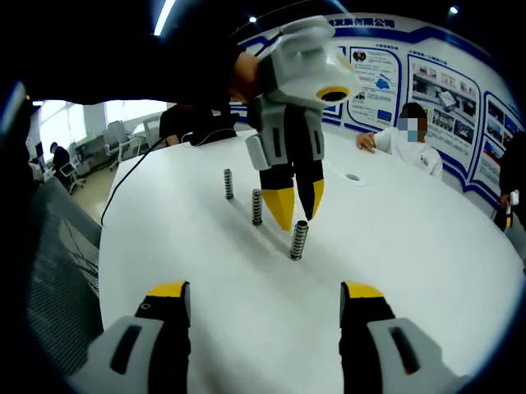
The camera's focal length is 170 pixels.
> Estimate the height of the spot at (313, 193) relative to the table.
around 87 millimetres
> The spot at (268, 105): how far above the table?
around 173 millimetres
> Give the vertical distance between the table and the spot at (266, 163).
around 126 millimetres
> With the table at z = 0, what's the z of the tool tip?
around 56 millimetres
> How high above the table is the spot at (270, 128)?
around 154 millimetres
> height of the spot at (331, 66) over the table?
around 207 millimetres
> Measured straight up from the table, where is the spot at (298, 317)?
around 0 millimetres
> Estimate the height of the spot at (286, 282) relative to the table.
around 0 millimetres
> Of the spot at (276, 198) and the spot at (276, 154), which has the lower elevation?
the spot at (276, 198)
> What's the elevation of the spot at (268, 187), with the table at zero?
around 103 millimetres
